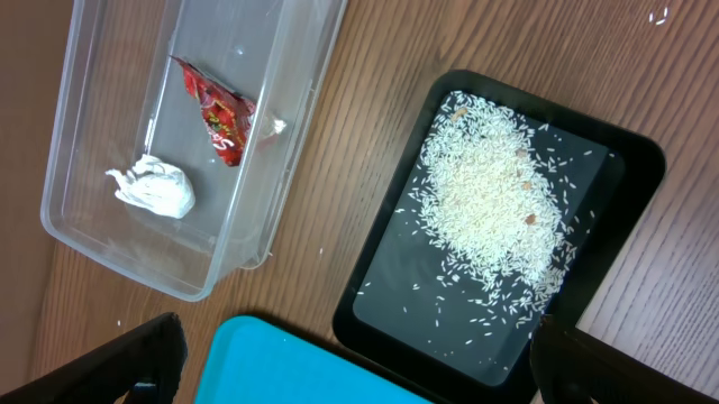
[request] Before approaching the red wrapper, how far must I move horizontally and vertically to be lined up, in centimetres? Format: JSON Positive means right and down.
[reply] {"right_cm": -12.6, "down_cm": -0.8}
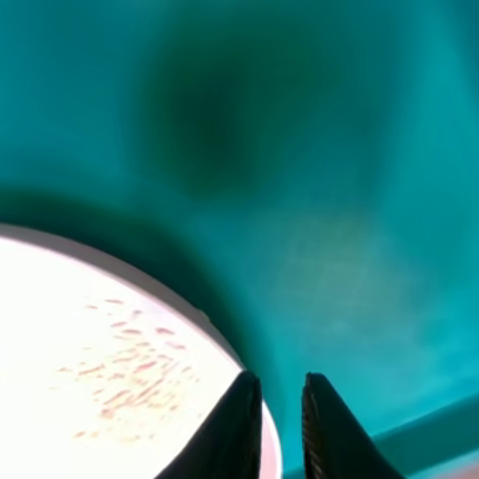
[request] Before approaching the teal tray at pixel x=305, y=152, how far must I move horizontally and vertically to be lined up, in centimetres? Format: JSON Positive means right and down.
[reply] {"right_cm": 0.7, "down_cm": -4.2}
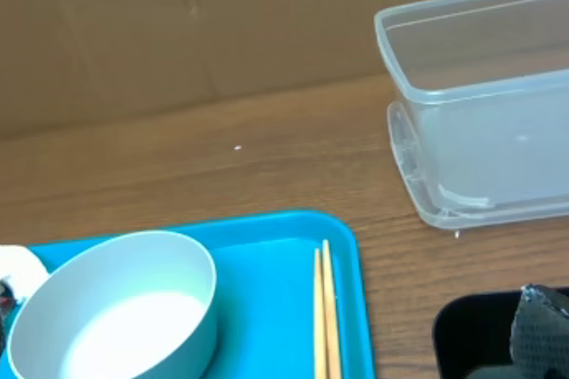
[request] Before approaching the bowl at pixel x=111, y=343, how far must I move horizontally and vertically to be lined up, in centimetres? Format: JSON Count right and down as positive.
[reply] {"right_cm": -9.1, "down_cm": 20.0}
